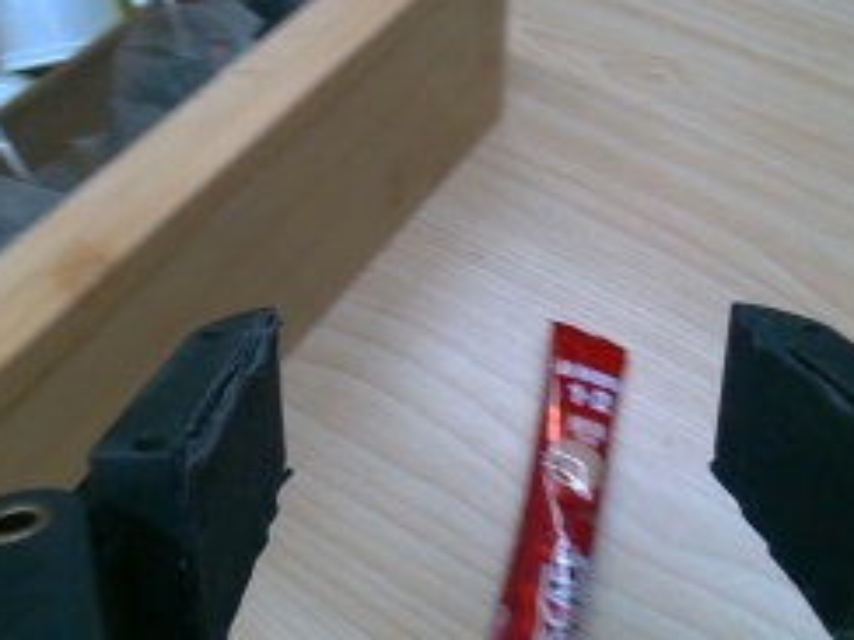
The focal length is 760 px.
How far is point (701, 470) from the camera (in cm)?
22.5
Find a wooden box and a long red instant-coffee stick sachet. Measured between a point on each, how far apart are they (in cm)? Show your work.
Wooden box: at (236, 215), depth ≈ 19.3 cm
Long red instant-coffee stick sachet: at (537, 624), depth ≈ 19.5 cm
Offset across the image ≈ 13.0 cm
Depth offset = 19.5 - 19.3 = 0.2 cm
Distance = √(offset across the image² + depth offset²) = √(13.0² + 0.2²) = 13.0 cm
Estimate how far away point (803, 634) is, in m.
0.200
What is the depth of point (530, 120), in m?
0.308
